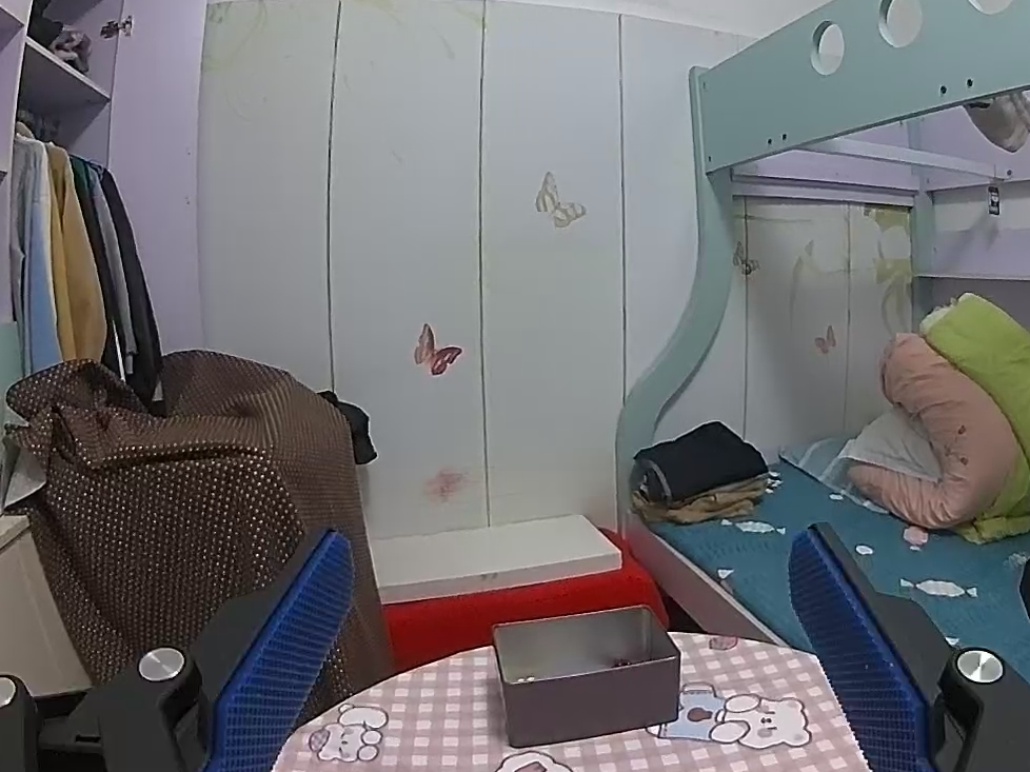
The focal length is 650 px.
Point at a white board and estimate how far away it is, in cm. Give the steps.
Pixel: (552, 271)
Edge pixels: (482, 265), (623, 263)
Span in pixels = √((623 − 482)² + (265 − 263)²) = 141 px
True span ≈ 39.7 cm
Depth = focal length × true span ÷ span in pixels = 650 × 39.7 ÷ 141 = 183.0 cm
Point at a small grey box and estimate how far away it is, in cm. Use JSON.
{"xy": [587, 675], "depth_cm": 46.4}
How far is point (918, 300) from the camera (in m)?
2.140
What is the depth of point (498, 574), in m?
1.496
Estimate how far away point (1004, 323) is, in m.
1.499
